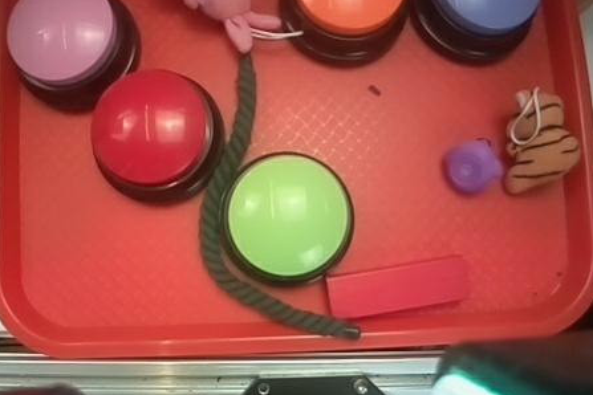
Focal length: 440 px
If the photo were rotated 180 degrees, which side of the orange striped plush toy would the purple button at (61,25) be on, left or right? Right.
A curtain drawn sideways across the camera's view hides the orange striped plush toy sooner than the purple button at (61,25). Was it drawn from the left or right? Right.
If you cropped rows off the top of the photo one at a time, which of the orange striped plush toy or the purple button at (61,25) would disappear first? The purple button.
